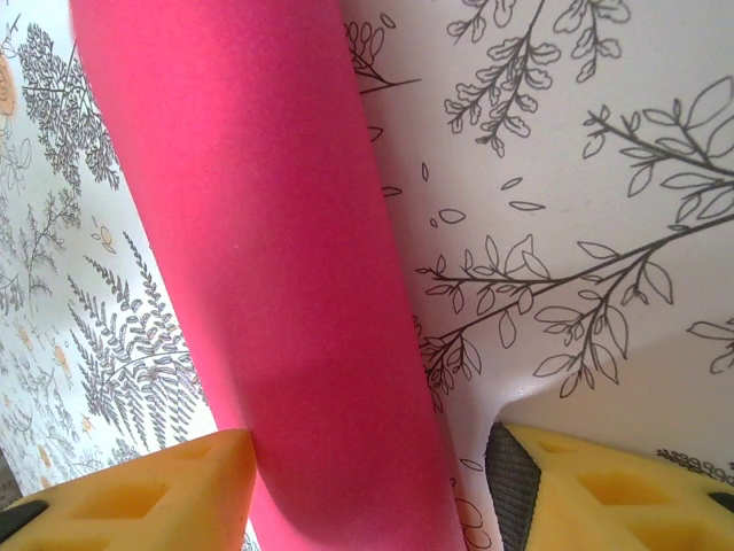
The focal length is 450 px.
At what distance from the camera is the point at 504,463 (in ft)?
0.28

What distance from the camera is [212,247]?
0.267 feet

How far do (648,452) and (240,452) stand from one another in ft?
0.24

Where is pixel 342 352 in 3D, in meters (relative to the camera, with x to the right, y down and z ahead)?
(-0.005, 0.014, 0.080)

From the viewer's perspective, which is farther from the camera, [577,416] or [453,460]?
[453,460]

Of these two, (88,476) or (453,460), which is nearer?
(88,476)

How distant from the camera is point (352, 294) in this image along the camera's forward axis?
78mm

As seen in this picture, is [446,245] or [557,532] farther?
[446,245]

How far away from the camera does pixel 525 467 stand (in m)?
0.07

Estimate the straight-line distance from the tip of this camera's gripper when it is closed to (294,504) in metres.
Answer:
0.02

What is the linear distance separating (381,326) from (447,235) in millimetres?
22

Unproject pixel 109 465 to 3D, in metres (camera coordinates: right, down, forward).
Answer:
(-0.154, 0.112, 0.262)

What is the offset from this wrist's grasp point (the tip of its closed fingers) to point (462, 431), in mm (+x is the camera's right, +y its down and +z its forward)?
(19, -2, 5)

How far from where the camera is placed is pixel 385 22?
81mm

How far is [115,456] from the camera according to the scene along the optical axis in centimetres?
24.9

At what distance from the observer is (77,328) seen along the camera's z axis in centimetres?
22.5

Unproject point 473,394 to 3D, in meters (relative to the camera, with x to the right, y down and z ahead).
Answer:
(0.021, 0.025, 0.093)

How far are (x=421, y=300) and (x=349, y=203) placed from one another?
29mm

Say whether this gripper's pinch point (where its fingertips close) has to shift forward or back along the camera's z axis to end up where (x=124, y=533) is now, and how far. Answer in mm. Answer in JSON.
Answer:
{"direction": "back", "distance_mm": 38}

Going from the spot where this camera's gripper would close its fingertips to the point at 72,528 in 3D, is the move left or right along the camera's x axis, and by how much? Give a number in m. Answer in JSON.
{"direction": "left", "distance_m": 0.039}

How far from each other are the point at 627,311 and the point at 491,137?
3.6 centimetres

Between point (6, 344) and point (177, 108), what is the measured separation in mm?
352

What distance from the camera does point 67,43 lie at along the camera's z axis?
0.15 metres

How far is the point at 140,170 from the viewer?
3.44 inches

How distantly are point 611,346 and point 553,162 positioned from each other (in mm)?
32
